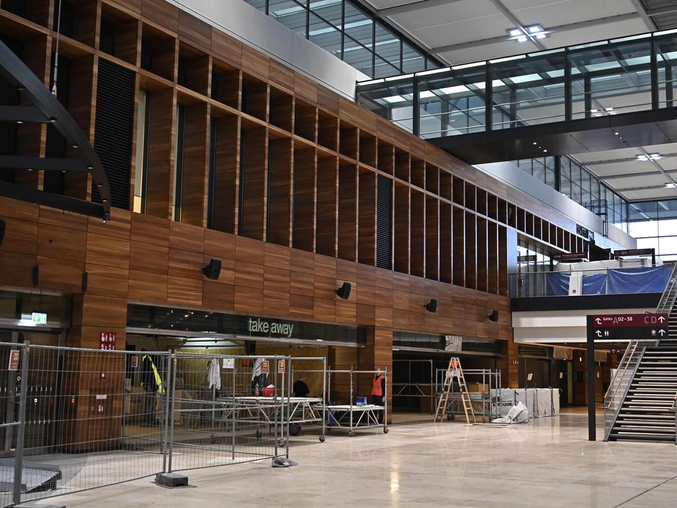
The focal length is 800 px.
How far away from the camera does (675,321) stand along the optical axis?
86.0ft

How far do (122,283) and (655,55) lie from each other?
17842 mm

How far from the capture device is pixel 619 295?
31531mm

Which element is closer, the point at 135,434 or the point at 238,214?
the point at 135,434

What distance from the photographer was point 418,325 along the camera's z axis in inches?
1070

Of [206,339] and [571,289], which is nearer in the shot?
[206,339]

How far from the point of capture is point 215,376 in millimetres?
16547

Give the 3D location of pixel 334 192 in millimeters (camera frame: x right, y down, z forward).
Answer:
(-125, -1774, 23062)

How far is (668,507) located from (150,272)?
10.9 metres

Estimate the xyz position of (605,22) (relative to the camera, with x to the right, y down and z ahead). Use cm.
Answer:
(1003, -872, 2991)

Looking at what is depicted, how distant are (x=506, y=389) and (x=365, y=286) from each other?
26.5 feet

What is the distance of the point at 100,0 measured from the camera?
15953 mm

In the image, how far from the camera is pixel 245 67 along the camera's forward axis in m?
20.0

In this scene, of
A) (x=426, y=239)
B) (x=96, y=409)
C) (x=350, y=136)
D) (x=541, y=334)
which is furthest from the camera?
(x=541, y=334)

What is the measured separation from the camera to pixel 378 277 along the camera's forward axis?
24953 millimetres

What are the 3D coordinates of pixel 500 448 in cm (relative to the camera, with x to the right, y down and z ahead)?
(364, 437, 1791)

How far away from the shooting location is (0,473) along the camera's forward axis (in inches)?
404

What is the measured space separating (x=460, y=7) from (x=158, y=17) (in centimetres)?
1484

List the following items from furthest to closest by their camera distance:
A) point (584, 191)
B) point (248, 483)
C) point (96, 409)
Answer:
1. point (584, 191)
2. point (96, 409)
3. point (248, 483)

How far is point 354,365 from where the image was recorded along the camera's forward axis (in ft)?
80.3

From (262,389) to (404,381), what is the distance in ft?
60.2

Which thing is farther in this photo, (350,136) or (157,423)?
(350,136)

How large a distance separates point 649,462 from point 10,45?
1448 cm
